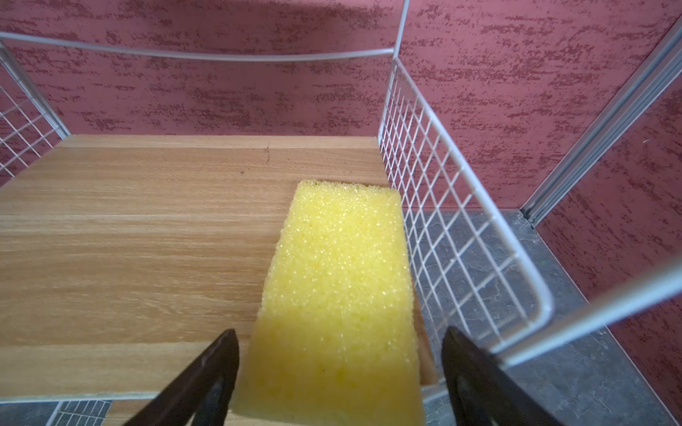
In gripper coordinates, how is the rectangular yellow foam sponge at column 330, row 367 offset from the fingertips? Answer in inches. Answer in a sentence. In the end effector's own frame, reaching the rectangular yellow foam sponge at column 330, row 367 takes a move of 0.1 in left, 0.0 in down and 0.3 in back.
